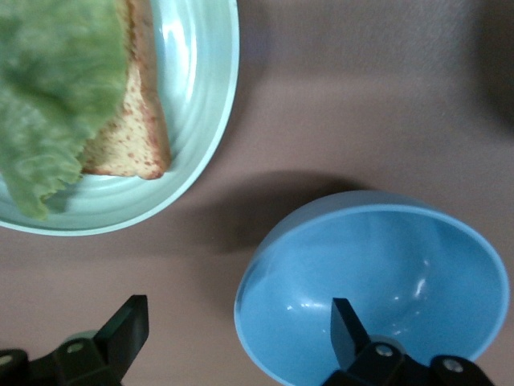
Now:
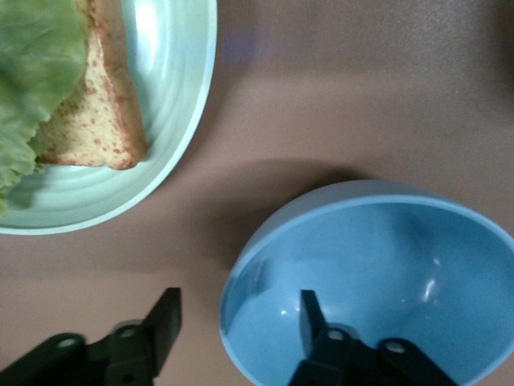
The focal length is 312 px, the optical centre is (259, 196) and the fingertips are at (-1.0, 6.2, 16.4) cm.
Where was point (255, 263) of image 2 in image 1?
[266, 263]
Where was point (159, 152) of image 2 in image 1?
[182, 164]
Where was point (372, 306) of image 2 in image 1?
[368, 304]
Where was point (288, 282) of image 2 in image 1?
[294, 281]
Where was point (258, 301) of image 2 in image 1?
[267, 297]
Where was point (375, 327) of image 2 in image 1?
[371, 323]
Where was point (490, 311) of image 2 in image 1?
[473, 307]
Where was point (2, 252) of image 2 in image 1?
[33, 251]
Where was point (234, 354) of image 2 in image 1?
[247, 344]
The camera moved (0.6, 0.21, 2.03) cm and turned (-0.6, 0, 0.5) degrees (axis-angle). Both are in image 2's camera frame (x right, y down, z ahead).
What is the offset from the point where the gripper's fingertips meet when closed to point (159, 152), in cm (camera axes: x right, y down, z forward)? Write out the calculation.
Same point in image 1: (182, 164)
Lens distortion: small
Without the rotation = (182, 164) rotated by (0.6, 0, -0.5) degrees = (182, 161)
Shift in x = 182 - 159 = 23 px
Pixels from centre = 182 - 259 = -77 px
Depth = (focal length × move right - pixels from centre × move ahead) / shift = (312 × 0.6 - (-77) × 2.03) / 23 = (187.2 - (-156.31)) / 23 = 343.51 / 23 = 14.9 cm
Right of the camera = (x - centre x) × depth / focal length = (159 - 259) × 14.9 / 312 = -4.8 cm
Down from the camera = (y - centre y) × depth / focal length = (152 - 196) × 14.9 / 312 = -2.1 cm
From the fingertips = (right, down, depth) - fingertips = (-4.8, -2.1, 14.9) - (-1.0, 6.2, 16.4) = (-3.8, -8.3, -1.5) cm
Between the fingers? no
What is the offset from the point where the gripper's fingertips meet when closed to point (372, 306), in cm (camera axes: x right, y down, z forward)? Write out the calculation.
Same point in image 1: (368, 304)
Lens distortion: small
Without the rotation = (368, 304) rotated by (0.6, 0, -0.5) degrees = (369, 299)
Shift in y = 299 - 306 = -7 px, too small to triangulate
Depth ≈ 18.8 cm
Right of the camera = (x - centre x) × depth / focal length = (372 - 259) × 18.8 / 312 = 6.8 cm
Down from the camera = (y - centre y) × depth / focal length = (306 - 196) × 18.8 / 312 = 6.6 cm
From the fingertips = (right, down, depth) - fingertips = (6.8, 6.6, 18.8) - (-1.0, 6.2, 16.4) = (7.8, 0.4, 2.4) cm
Between the fingers? no
